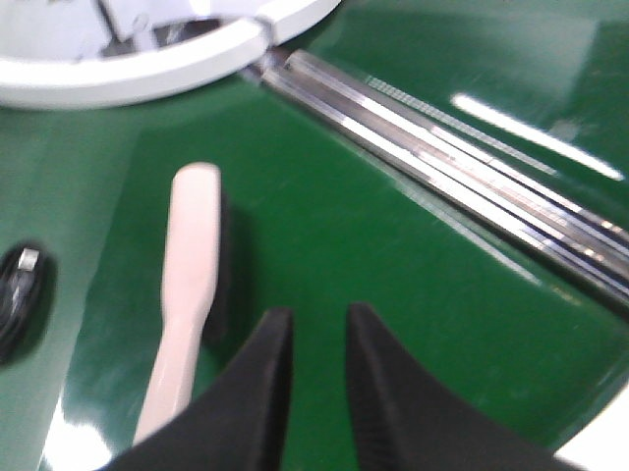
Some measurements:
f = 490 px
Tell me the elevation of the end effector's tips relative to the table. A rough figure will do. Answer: About 222 mm.
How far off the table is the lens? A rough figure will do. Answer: About 334 mm.
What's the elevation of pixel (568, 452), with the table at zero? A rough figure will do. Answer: About 21 mm.
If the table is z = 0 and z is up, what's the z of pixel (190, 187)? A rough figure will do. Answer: About 55 mm.
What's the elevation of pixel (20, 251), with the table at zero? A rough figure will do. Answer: About 19 mm.
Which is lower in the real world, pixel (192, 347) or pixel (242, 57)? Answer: Pixel (242, 57).
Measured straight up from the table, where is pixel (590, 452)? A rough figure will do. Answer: About 24 mm.
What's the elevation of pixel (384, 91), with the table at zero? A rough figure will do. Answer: About 0 mm.
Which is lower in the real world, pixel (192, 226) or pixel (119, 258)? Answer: Pixel (119, 258).
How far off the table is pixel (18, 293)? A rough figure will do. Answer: About 19 mm.
